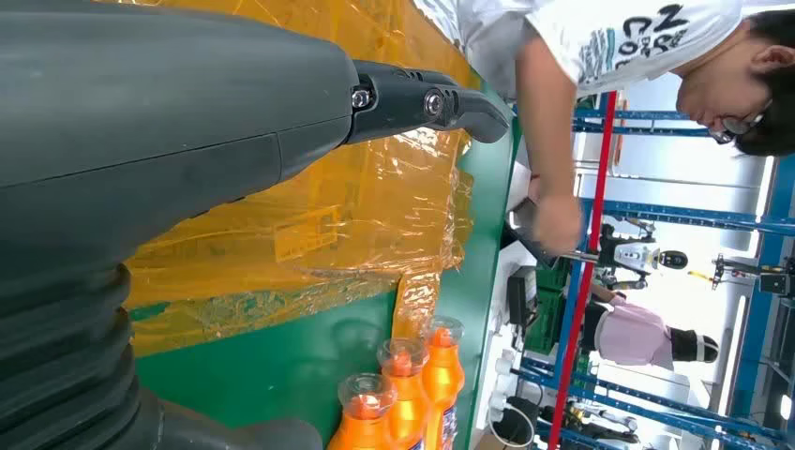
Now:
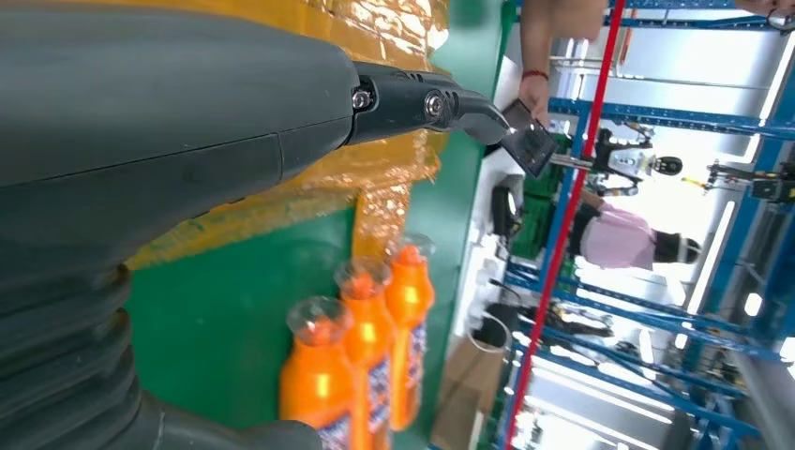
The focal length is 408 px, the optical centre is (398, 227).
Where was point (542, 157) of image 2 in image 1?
[551, 249]
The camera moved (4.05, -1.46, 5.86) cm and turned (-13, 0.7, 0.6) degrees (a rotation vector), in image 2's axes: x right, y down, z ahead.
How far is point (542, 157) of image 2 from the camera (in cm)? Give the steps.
Match in image 1: (551, 249)
Lens distortion: small
With the camera's turn undone = (551, 249) rotated by (13, -0.7, -0.6) degrees = (547, 154)
Disparity in x = 547 - 542 = 5 px, too small to triangulate
Depth by eye ≈ 94.6 cm
